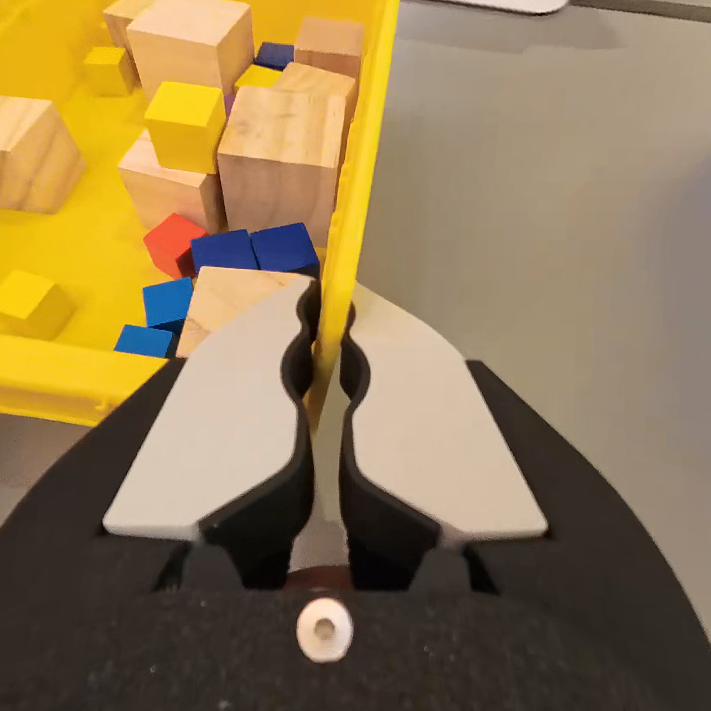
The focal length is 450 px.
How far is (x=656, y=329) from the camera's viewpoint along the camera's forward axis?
22.9 centimetres

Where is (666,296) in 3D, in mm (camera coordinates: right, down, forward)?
(157, -32, 238)

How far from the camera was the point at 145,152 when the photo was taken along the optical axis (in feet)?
0.623

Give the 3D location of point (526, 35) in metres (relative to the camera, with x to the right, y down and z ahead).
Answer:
(0.130, -0.249, 0.334)

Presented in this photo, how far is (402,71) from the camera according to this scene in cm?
30.8

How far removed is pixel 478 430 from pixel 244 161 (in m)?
0.153

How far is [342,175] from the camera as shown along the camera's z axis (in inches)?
6.15

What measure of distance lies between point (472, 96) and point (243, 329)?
28.4 cm

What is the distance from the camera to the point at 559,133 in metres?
0.288

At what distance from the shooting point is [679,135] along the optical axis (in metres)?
0.291

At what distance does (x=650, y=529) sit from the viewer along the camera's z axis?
0.191 meters

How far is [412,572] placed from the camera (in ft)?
0.247

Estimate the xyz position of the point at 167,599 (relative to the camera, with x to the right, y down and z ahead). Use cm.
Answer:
(-2.2, 2.8, 5.3)

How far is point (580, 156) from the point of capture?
27.9 centimetres

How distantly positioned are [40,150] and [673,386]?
12.44 inches

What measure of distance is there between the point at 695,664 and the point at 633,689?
12 millimetres
